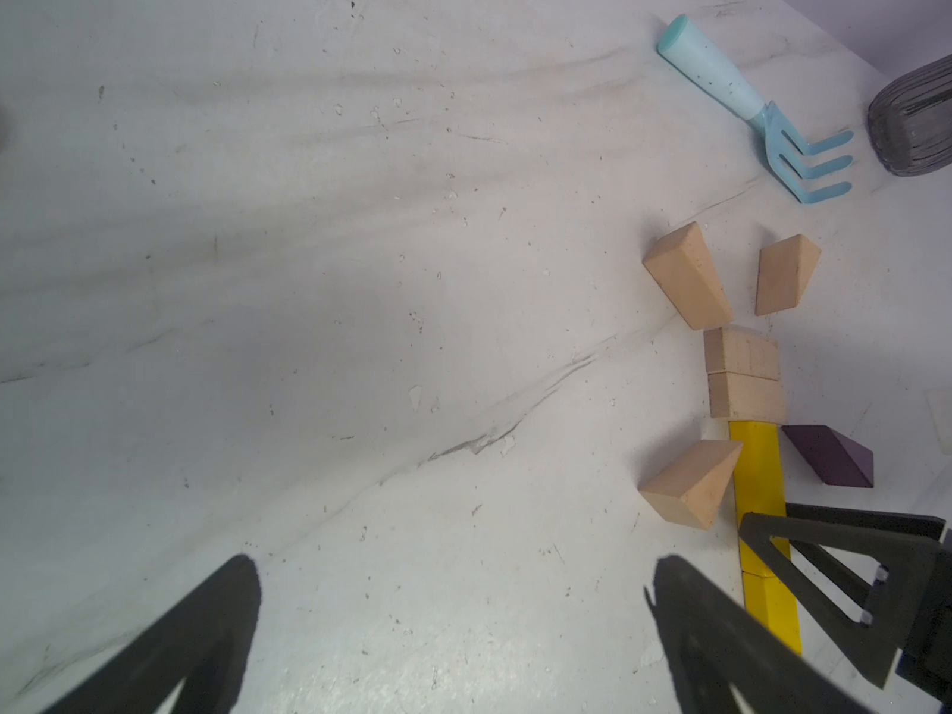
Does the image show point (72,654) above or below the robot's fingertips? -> Below
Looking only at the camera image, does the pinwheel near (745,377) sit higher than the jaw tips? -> Yes
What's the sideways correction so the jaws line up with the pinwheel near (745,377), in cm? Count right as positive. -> 19.6
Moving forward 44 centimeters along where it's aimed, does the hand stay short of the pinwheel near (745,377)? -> No
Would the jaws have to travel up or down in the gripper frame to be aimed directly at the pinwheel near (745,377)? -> down
